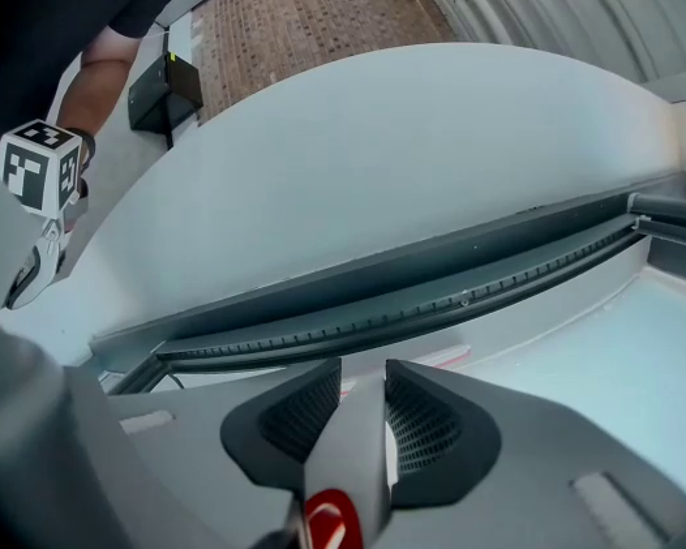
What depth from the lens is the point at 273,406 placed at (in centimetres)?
6.0

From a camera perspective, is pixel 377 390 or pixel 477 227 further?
pixel 477 227

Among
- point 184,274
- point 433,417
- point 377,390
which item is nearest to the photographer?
point 433,417

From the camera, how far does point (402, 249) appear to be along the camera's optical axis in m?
0.223

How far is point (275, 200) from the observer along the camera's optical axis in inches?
9.12

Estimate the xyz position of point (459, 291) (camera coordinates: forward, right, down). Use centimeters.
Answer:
(15.8, 10.3, 1.6)

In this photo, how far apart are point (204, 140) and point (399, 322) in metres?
0.331

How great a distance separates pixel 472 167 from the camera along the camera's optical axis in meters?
0.189

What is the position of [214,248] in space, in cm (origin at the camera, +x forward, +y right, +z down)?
(26.4, -18.7, -3.6)

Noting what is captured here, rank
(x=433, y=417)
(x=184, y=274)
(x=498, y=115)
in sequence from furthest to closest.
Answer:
(x=184, y=274), (x=498, y=115), (x=433, y=417)

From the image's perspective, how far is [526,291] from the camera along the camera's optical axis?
0.470ft

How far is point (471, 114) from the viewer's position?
0.540 ft

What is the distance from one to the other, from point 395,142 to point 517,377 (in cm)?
27.6

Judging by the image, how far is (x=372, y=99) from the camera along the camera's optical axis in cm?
17.6

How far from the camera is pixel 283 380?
0.259 feet

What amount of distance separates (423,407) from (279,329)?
168 millimetres

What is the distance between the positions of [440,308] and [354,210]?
0.145 meters

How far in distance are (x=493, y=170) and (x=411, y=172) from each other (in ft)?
0.360

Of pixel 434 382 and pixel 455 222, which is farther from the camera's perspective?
pixel 455 222

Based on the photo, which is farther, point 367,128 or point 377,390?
point 367,128

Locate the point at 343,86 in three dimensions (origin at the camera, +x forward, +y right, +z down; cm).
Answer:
(17.3, -0.5, -21.4)

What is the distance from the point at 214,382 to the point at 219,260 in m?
0.168

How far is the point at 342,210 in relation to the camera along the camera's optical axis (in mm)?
228
